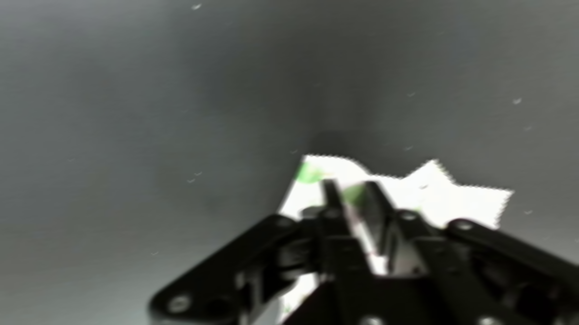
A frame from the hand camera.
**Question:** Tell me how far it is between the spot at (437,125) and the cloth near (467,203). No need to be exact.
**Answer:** Around 5 cm

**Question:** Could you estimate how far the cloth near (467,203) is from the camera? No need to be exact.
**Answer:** Around 19 cm

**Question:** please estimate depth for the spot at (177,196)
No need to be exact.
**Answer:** Around 21 cm

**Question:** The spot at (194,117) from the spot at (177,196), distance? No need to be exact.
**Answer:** Around 6 cm

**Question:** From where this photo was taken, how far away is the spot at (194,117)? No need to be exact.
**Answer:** Around 18 cm

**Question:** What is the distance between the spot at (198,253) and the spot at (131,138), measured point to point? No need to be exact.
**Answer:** Around 9 cm

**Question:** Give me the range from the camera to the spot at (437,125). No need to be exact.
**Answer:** Around 17 cm

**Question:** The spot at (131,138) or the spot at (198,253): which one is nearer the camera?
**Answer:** The spot at (131,138)

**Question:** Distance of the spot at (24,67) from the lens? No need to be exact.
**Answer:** Around 17 cm

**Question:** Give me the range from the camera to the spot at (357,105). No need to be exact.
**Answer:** Around 17 cm

